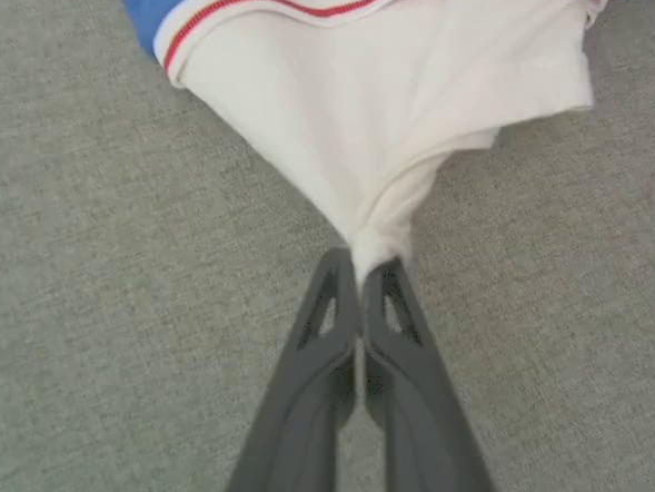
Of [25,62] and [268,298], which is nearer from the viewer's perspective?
[268,298]

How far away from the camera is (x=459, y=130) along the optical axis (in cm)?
15.4

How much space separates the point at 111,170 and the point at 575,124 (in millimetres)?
160

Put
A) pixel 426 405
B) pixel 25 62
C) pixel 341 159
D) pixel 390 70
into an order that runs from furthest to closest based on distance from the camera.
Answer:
pixel 25 62, pixel 390 70, pixel 341 159, pixel 426 405

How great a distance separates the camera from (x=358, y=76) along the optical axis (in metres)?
0.17

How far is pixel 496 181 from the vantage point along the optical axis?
0.600ft

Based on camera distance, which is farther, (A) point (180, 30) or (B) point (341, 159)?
(A) point (180, 30)

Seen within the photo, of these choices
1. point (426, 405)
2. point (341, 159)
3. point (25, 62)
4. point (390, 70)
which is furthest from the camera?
point (25, 62)

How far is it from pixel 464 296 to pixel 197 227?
0.279 feet

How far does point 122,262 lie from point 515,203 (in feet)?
0.41

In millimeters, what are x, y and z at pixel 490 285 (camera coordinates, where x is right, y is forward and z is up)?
(52, 172, -13)

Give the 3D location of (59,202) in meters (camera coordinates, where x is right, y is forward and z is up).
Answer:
(-0.080, 0.171, 0.013)

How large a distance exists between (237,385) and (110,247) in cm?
5.5

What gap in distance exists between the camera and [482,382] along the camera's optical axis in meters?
0.16

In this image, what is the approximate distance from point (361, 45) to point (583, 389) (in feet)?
0.43

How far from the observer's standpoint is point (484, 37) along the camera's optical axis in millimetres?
174

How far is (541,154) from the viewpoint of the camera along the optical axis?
187 mm

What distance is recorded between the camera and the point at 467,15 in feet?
0.59

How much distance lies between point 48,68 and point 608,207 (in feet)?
0.65

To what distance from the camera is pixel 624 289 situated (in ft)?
0.58

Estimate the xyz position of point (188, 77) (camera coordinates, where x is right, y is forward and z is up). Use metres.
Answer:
(-0.043, 0.174, 0.053)

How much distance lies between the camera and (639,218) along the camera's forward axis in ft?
0.60
